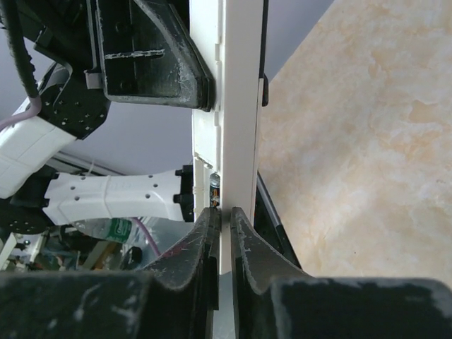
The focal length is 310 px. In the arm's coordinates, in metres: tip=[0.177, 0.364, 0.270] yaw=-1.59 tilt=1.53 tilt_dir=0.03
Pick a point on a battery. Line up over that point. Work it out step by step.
Battery: pixel (215, 179)
Going straight down, the gripper lands at: (438, 299)
Gap right in the image ≈ 0.009 m (as if seen from straight overhead; perspective puts the point's pixel left of the landing spot)
Gap up in the image ≈ 0.009 m
Image right, in the arm's axes = (cos(yaw), sin(yaw)) = (cos(-1.59), sin(-1.59)) = (-0.019, -1.000)
Image up, in the arm's axes = (-sin(yaw), cos(yaw)) = (1.000, -0.019)
Move = gap right × image right + gap up × image up = 0.009 × (-0.019, -1.000) + 0.009 × (1.000, -0.019) = (0.009, -0.009) m
Goal = tip + move = (0.177, 0.364) + (0.009, -0.009) = (0.186, 0.355) m
Length of the move = √(0.009² + (-0.009)²) = 0.013 m
Lined up before moving (within 0.02 m)? 0.013 < 0.02, so yes
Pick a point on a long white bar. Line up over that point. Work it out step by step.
Long white bar: pixel (225, 19)
Going straight down, the gripper lands at: (438, 299)
Gap right in the image ≈ 0.058 m (as if seen from straight overhead; perspective puts the point's pixel left of the landing spot)
Gap up in the image ≈ 0.039 m
Image right, in the arm's axes = (cos(yaw), sin(yaw)) = (cos(-1.59), sin(-1.59)) = (-0.019, -1.000)
Image up, in the arm's axes = (-sin(yaw), cos(yaw)) = (1.000, -0.019)
Move = gap right × image right + gap up × image up = 0.058 × (-0.019, -1.000) + 0.039 × (1.000, -0.019) = (0.038, -0.059) m
Goal = tip + move = (0.177, 0.364) + (0.038, -0.059) = (0.215, 0.305) m
Length of the move = √(0.038² + (-0.059)²) = 0.070 m
Lined up before moving (within 0.02 m)? 0.070 ≥ 0.02, so no
